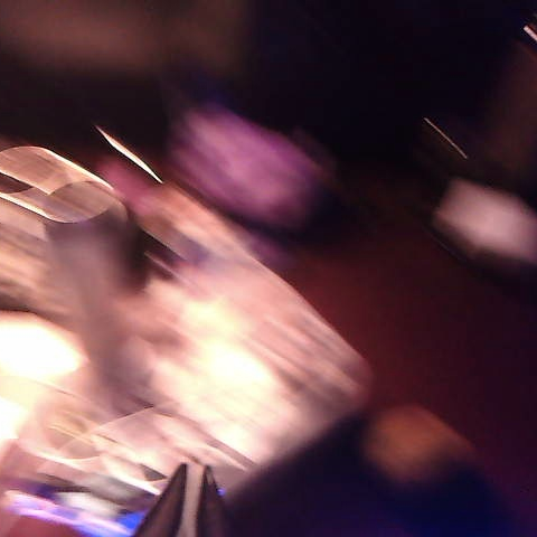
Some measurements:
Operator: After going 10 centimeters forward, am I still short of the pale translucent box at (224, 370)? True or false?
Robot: True
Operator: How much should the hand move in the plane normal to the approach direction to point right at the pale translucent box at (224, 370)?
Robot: 0.8 centimeters to the left and 17.9 centimeters down
